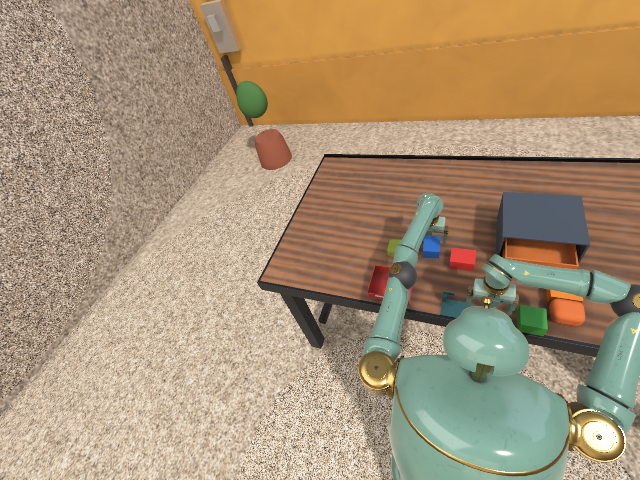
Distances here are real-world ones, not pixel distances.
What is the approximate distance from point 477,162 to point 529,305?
82.9 cm

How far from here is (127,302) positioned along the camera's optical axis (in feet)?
8.886

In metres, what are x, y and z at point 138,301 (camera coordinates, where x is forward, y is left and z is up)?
(2.688, 1.494, -0.506)

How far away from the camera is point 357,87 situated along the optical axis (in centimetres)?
340.6

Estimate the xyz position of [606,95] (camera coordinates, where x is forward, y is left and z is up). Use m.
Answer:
(2.741, -2.405, 1.213)

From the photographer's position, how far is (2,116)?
2109 mm

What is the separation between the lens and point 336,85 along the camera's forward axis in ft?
11.371

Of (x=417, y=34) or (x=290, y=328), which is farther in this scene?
(x=417, y=34)

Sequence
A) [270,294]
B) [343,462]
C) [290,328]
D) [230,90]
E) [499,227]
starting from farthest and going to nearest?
[230,90], [270,294], [290,328], [343,462], [499,227]

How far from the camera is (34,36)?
221.3 centimetres

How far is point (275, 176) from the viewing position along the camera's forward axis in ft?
11.153

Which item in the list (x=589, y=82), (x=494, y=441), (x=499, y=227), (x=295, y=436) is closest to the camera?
(x=494, y=441)

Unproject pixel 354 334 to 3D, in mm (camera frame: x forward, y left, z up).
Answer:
(2078, -220, -601)

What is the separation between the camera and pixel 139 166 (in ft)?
9.963

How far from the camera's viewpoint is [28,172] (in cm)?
226.8

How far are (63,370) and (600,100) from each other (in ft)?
15.771

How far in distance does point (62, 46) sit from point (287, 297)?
8.250 feet

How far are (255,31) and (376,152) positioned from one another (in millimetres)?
1765

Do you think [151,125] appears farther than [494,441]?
Yes

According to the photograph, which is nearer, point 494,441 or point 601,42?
point 494,441

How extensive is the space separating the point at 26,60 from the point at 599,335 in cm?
342.9

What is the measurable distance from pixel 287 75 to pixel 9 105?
2.386m

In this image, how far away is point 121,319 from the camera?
2603mm
